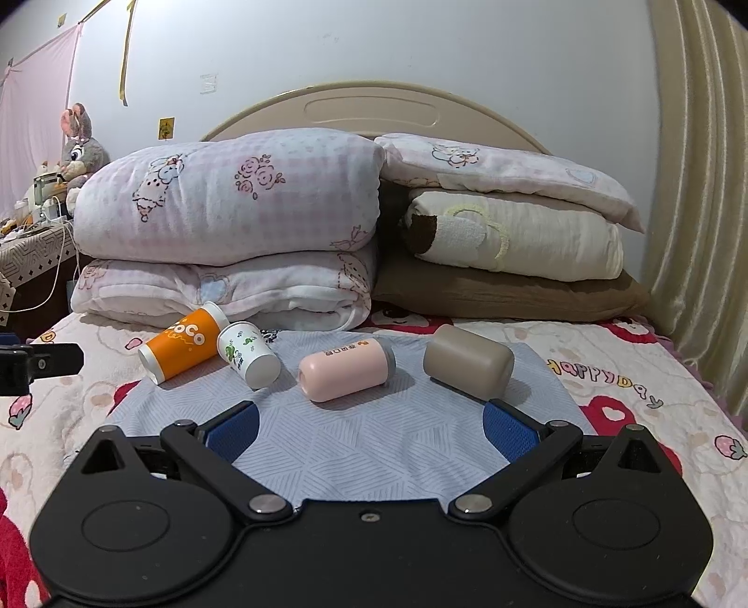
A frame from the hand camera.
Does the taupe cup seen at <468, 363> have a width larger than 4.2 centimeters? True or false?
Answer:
True.
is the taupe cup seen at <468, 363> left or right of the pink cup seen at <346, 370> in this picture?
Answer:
Right.
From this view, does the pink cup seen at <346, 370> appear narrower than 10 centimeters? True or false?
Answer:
True.
